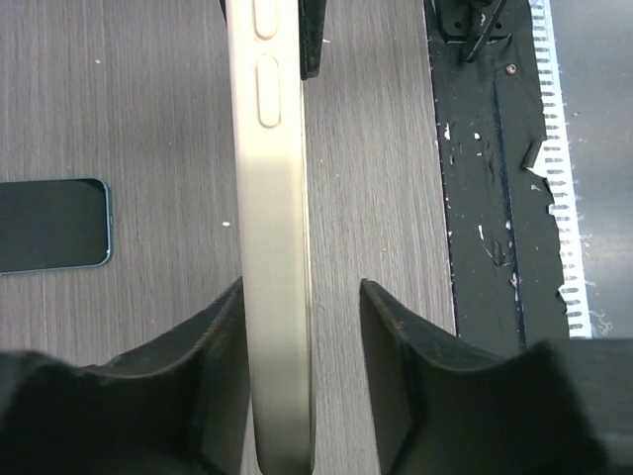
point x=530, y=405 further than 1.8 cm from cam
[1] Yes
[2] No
1
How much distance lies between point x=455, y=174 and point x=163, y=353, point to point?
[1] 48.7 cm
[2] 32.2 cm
2
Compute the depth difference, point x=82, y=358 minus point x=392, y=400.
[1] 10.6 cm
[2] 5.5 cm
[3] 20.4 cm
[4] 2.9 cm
3
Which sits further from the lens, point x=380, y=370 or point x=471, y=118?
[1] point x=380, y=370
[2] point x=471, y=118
2
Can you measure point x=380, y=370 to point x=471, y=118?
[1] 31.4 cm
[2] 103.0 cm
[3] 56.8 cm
1
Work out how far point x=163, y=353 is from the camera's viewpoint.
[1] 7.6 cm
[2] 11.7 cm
1
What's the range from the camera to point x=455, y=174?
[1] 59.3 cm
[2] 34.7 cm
2
